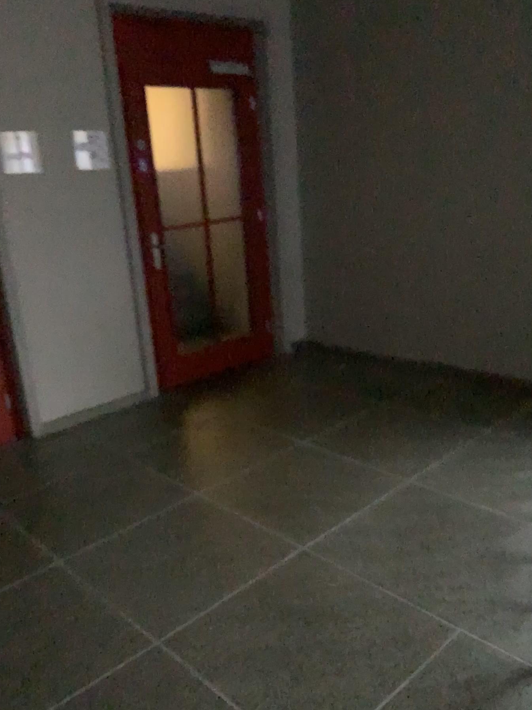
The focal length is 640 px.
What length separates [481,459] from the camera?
3102 mm

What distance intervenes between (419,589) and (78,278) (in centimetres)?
265

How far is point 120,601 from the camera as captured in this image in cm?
222

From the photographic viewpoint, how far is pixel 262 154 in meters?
4.69

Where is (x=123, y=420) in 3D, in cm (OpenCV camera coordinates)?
(-87, 40, 388)

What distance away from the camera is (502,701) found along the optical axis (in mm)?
1728

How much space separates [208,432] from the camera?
143 inches

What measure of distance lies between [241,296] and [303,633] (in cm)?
328

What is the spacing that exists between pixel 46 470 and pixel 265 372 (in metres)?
1.80

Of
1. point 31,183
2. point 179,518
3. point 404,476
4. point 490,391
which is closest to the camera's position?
point 179,518

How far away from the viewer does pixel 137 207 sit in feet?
13.3

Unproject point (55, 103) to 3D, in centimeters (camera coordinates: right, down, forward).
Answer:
(-118, -140, 354)

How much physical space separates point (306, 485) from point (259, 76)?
3063mm

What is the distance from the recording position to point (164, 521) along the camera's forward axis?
8.93ft

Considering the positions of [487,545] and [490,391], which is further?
[490,391]

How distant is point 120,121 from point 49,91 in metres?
0.47

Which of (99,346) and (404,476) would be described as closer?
(404,476)

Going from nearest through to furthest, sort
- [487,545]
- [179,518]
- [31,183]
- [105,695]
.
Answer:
1. [105,695]
2. [487,545]
3. [179,518]
4. [31,183]

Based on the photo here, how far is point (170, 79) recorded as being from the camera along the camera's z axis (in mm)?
4128

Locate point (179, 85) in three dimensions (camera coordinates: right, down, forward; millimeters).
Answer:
(-570, -1774, 4187)

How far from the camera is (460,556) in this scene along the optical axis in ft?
7.72

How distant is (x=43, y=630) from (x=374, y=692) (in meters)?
1.10
